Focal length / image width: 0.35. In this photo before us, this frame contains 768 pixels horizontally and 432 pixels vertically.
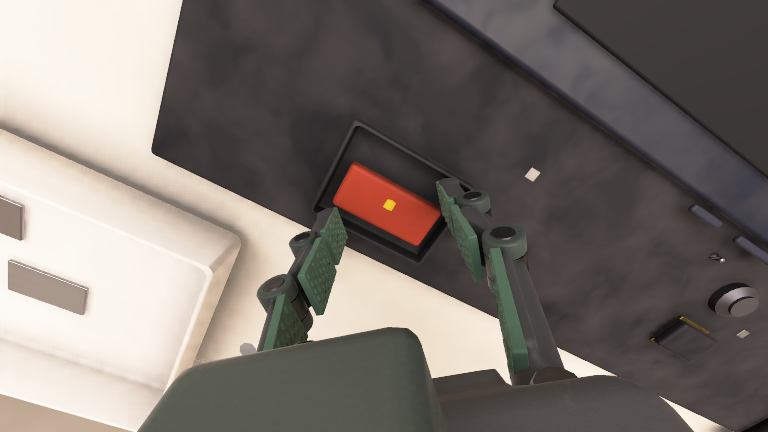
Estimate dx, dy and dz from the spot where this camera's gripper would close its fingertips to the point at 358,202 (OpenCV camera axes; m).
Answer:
(-0.020, -0.014, 0.015)

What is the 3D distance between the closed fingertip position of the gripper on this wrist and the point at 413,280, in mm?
99

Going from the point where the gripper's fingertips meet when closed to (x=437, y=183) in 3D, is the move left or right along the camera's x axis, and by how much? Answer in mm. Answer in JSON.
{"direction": "right", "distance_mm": 30}

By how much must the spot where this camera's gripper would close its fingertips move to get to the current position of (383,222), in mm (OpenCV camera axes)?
(-4, 0, 21)

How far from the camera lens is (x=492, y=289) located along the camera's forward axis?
0.385ft

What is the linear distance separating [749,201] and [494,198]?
0.569 ft

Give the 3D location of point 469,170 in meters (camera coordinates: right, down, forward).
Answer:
(0.060, -0.032, 0.200)

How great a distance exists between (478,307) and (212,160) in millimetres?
242

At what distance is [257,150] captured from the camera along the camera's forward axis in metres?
0.20

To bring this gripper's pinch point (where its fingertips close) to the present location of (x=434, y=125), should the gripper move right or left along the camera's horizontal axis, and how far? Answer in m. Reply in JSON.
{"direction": "right", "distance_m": 0.030}

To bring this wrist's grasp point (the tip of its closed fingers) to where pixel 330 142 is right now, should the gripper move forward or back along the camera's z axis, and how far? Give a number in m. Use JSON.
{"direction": "forward", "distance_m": 0.020}

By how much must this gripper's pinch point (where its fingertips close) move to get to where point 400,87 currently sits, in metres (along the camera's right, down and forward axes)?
(0.007, -0.085, 0.005)

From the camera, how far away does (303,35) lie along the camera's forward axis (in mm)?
166

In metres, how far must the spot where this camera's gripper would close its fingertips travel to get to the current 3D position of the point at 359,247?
0.06

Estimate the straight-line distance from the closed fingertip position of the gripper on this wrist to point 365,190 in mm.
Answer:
29

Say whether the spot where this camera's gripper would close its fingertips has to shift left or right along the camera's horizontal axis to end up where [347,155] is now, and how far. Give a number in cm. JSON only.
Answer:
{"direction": "left", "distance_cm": 2.8}

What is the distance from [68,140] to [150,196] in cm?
6.8

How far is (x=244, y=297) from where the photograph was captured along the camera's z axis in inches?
10.38

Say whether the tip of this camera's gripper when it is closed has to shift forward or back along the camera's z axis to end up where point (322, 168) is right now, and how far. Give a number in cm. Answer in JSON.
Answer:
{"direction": "forward", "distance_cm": 2.8}

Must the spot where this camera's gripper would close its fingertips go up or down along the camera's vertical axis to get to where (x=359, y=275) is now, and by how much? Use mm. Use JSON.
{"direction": "down", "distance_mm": 48}
